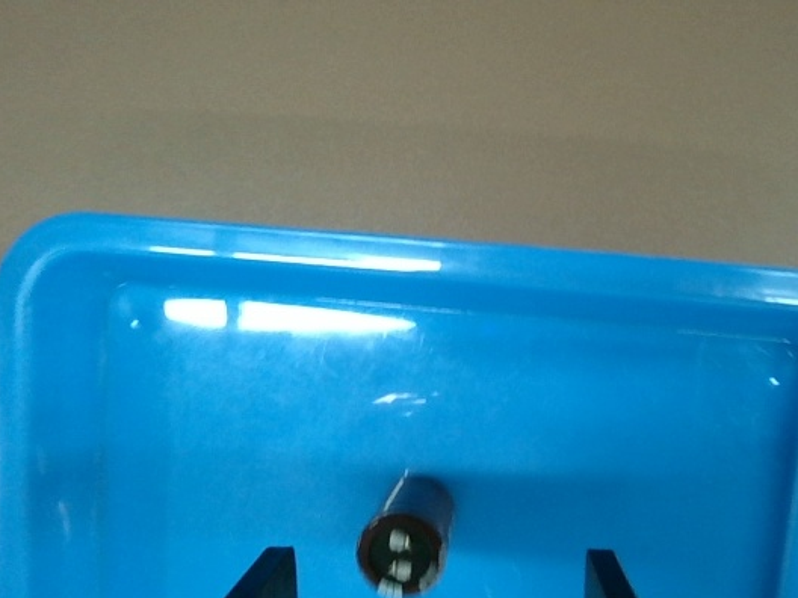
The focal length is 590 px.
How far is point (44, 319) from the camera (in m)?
0.21
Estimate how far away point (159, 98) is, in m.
0.23
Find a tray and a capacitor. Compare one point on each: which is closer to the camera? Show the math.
Tray: pixel (218, 391), depth: about 23.8 cm
Capacitor: pixel (402, 547), depth: about 19.0 cm
Compare the depths: 19.0 < 23.8
Answer: capacitor
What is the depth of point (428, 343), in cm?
23.3
